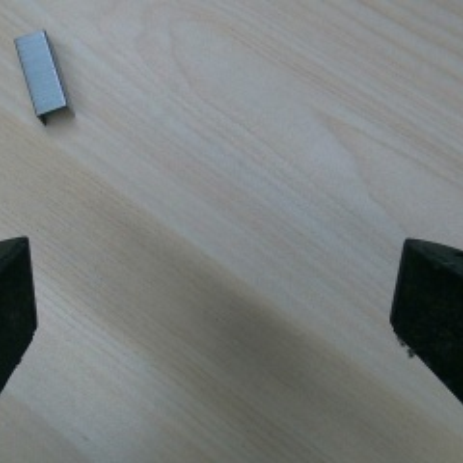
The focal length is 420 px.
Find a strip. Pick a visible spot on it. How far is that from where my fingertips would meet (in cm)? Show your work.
Where the fingertips would meet: at (210, 255), depth ≈ 11.2 cm
Strip: at (39, 87), depth ≈ 15.7 cm
Ahead = object depth - fingertip depth = 15.7 - 11.2 = 4.5 cm
Right of the fingertips ≈ -6.0 cm
Down from the fingertips ≈ -6.0 cm
Straight-line distance = √(ahead² + right² + down²) = √(4.5² + (-6.0)² + (-6.0)²) = 9.6 cm
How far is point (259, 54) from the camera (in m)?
0.166
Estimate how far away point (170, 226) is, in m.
0.155
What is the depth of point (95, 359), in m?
0.149
